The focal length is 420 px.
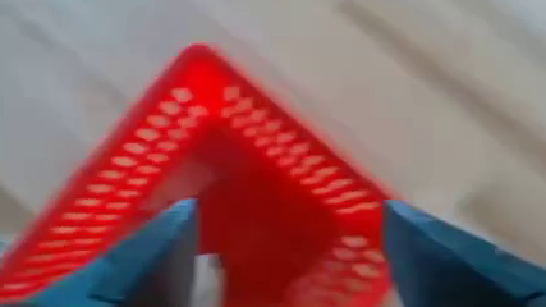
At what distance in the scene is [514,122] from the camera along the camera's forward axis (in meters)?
0.216

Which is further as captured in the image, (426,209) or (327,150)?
(426,209)

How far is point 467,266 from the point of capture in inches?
2.83

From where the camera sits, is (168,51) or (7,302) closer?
(7,302)

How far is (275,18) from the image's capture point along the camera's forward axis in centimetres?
21.4

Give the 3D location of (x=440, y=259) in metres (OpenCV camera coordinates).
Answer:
(0.032, 0.020, 0.080)

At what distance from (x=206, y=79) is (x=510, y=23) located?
165 mm

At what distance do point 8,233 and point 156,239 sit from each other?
0.530ft

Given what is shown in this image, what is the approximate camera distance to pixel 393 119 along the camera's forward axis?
21.3 centimetres

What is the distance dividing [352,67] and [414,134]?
0.153ft

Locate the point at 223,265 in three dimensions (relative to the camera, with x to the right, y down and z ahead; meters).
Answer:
(-0.024, 0.054, 0.200)

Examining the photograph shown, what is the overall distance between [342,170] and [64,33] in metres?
0.158

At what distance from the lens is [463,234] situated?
3.37 inches

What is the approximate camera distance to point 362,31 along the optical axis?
21.6 centimetres

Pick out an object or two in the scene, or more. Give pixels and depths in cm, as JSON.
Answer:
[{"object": "basket", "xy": [262, 169], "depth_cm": 20.4}]

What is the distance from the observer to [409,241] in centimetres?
9.2

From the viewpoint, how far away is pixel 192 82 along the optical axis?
6.43 inches

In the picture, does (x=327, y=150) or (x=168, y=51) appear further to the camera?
(x=168, y=51)
